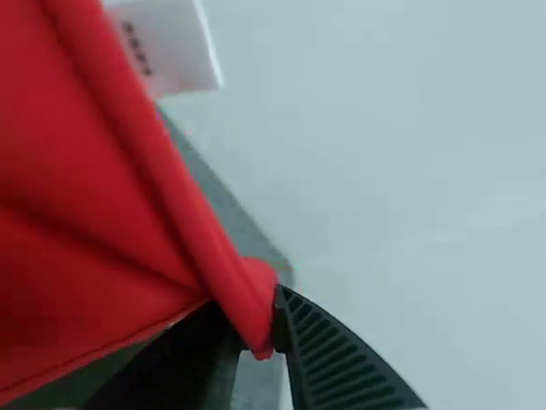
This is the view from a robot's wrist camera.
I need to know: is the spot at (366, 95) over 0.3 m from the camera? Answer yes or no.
yes
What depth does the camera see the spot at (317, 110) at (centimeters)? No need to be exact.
roughly 60 cm
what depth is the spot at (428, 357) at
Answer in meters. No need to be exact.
roughly 0.67 m
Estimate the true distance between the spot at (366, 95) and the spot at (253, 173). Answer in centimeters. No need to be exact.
roughly 22 cm
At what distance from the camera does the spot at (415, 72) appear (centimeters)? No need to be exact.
roughly 54 cm
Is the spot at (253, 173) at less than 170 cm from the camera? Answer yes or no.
yes
